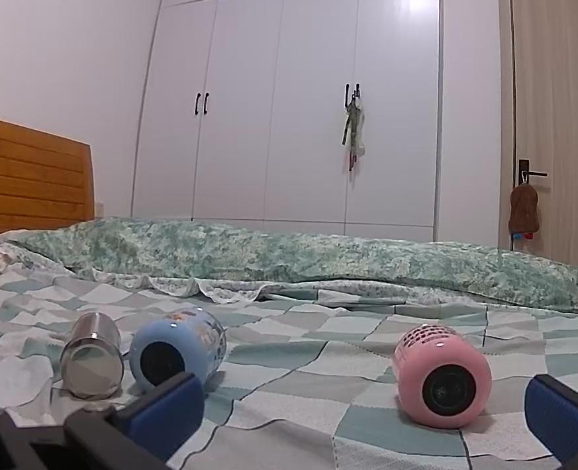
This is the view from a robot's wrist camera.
closer to camera: the spot at (x=236, y=82) or the spot at (x=442, y=75)?
A: the spot at (x=236, y=82)
B: the spot at (x=442, y=75)
Answer: B
closer to camera: the spot at (x=543, y=334) or the spot at (x=203, y=55)?
A: the spot at (x=203, y=55)
B: the spot at (x=543, y=334)
Answer: B
Distance of the spot at (x=429, y=234) from the lens?
A: 13 ft
B: 4 ft
C: 7 ft
Answer: C
How far is it from the spot at (x=203, y=55) over to the spot at (x=441, y=206)? A rough figure will do.
Answer: 5 ft
